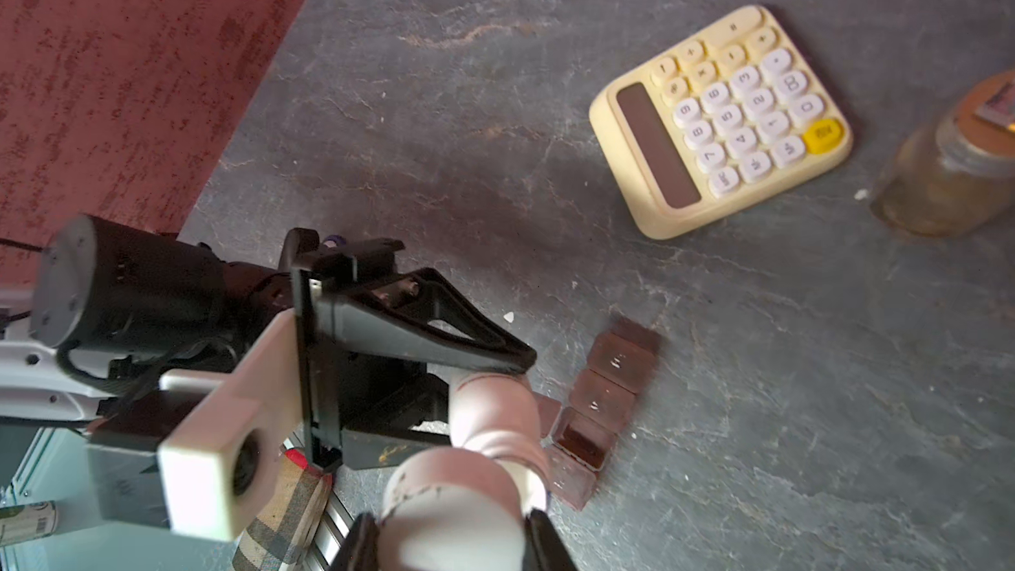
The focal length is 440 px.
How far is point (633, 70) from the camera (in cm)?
33.7
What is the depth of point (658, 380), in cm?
31.0
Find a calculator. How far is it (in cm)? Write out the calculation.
Position in the image: (719, 126)
Edge pixels: (671, 48), (758, 202)
Size in pixels = sqrt((758 - 671)^2 + (202 - 48)^2) = 177 px
True size: about 12.6 cm
Distance = focal length * true size / size in pixels = 440 * 12.6 / 177 = 31.3 cm
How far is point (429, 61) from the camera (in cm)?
47.5
